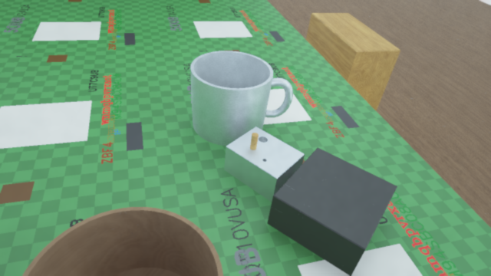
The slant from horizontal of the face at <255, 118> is 88°.
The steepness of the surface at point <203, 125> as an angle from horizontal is 87°.
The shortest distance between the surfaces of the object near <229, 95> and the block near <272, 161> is 0.01 m.
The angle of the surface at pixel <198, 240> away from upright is 1°.
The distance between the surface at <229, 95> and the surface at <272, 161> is 0.08 m.
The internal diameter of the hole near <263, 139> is 0.01 m.
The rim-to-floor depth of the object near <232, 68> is 0.08 m.
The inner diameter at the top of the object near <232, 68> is 0.09 m.
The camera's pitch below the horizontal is 38°.
